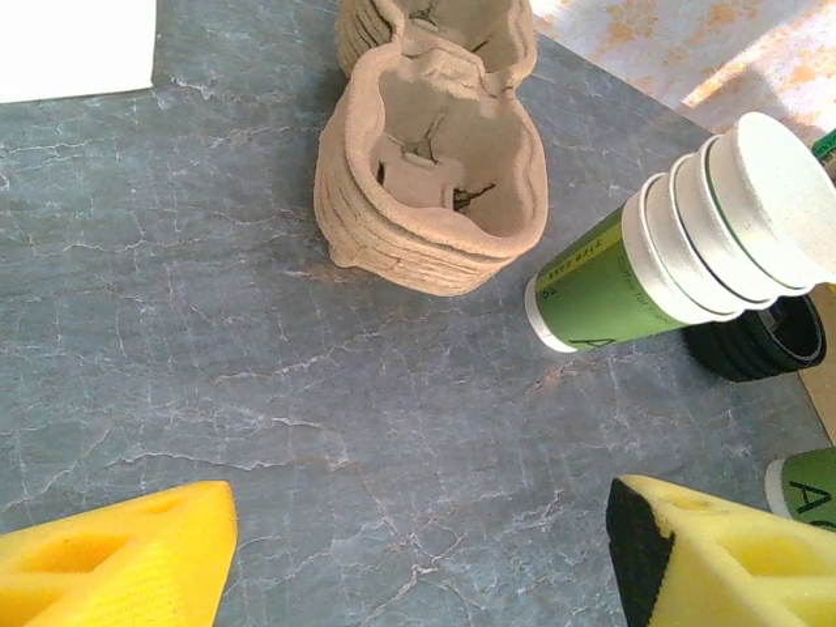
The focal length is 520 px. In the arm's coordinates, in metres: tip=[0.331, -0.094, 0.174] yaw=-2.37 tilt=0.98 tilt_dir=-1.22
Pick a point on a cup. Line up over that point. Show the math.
Cup: at (800, 482)
Where the gripper would land: (230, 522)
Error right in the picture ≈ 0.418 m
Error up in the picture ≈ 0.031 m
Picture right, in the arm's axes = (cos(yaw), sin(yaw)) = (cos(-2.37), sin(-2.37)) = (-0.717, -0.697)
Picture up, in the arm's axes = (-sin(yaw), cos(yaw)) = (0.697, -0.717)
Move = error right × picture right + error up × picture up = 0.418 × (-0.717, -0.697) + 0.031 × (0.697, -0.717) = (-0.278, -0.314) m
New position = tip + move = (0.331, -0.094) + (-0.278, -0.314) = (0.053, -0.408) m
Length of the move = √((-0.278)² + (-0.314)²) = 0.419 m
Lined up to begin with (within 0.02 m)? 0.419 ≥ 0.02, so no
